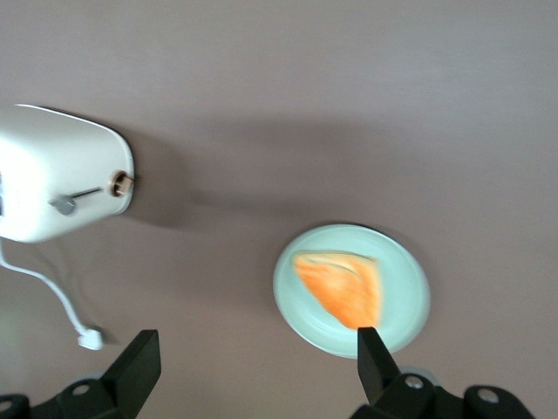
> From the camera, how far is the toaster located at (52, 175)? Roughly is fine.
0.37 m.
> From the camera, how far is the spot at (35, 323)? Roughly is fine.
0.67 m.
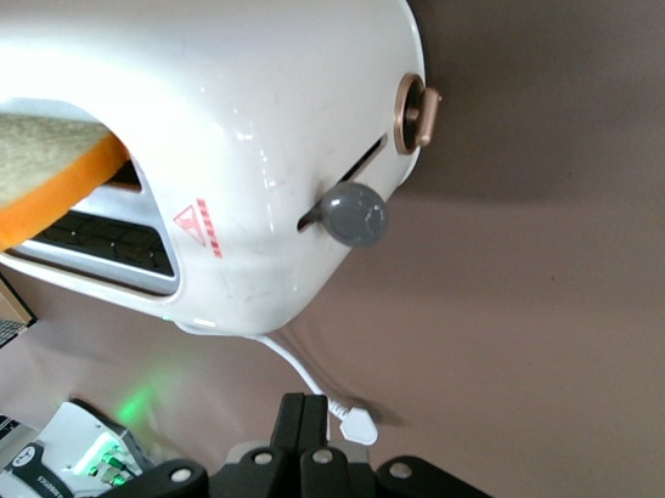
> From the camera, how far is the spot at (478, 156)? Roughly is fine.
0.27 m.
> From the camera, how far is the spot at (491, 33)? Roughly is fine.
0.23 m.
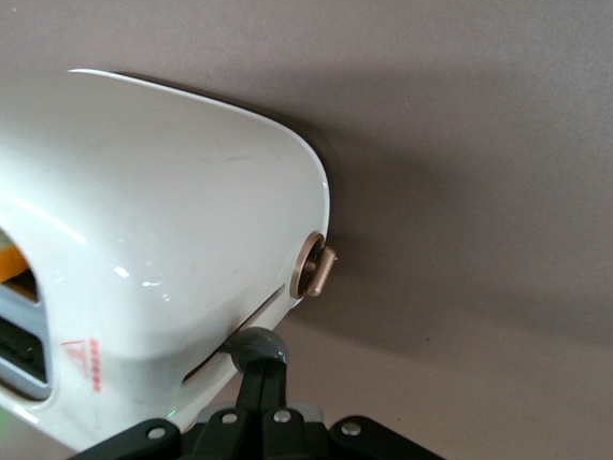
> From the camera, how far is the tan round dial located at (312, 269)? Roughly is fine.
0.23 m.
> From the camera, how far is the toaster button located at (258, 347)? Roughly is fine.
0.15 m.
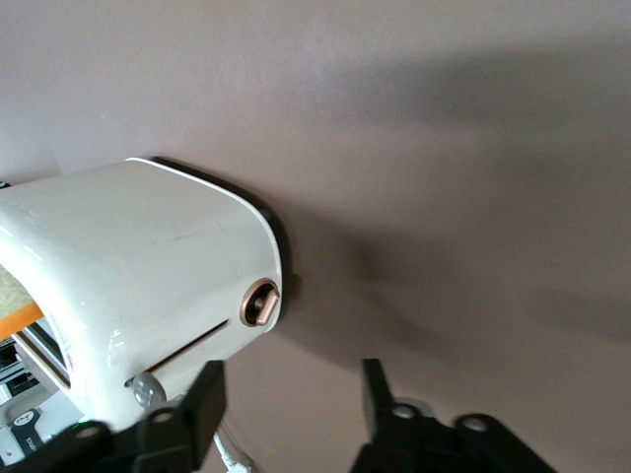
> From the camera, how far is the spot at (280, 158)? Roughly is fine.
0.29 m.
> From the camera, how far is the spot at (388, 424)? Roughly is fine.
0.10 m.
